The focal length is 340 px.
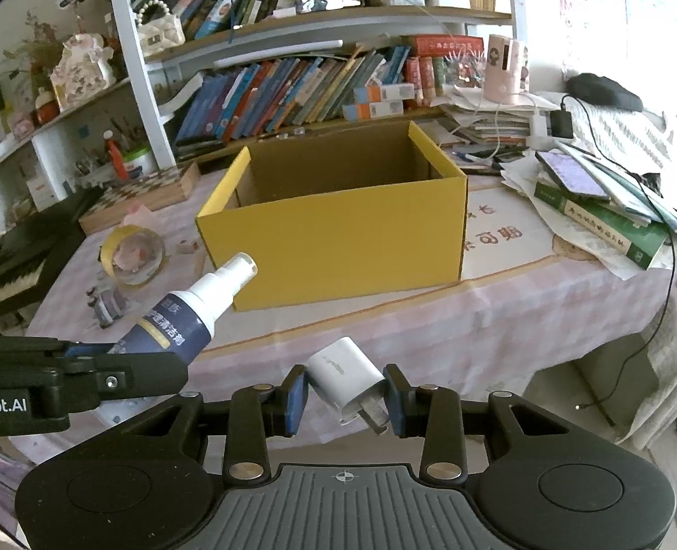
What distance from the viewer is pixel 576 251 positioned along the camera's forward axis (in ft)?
1.137

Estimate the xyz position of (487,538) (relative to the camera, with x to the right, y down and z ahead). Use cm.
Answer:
(2.1, 3.7, 3.3)

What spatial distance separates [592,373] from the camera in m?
0.853

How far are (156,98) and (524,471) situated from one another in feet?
3.146

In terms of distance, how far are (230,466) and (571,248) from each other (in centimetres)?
44.0

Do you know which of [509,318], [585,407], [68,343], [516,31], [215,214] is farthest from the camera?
[585,407]

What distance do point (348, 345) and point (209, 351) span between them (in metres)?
0.221

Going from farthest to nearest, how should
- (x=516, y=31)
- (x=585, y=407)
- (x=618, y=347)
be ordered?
(x=585, y=407)
(x=618, y=347)
(x=516, y=31)

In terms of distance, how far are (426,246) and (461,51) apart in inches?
30.40

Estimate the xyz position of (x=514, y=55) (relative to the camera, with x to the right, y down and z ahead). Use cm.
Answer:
(37.5, -48.3, 54.5)

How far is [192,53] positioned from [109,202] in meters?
0.422

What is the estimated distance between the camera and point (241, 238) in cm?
29.0

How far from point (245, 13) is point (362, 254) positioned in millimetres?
724

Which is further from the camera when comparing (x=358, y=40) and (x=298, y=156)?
(x=358, y=40)

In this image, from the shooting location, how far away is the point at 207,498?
0.043m

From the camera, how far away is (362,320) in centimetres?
31.5

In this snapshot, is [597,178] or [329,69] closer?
[597,178]

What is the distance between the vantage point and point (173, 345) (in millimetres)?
138

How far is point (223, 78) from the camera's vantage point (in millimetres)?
696

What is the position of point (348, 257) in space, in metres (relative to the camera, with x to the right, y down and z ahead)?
(0.009, -0.016, 0.309)

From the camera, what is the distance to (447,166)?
301 millimetres

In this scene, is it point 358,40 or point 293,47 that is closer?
point 293,47

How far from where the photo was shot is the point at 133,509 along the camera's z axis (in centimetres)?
3.7
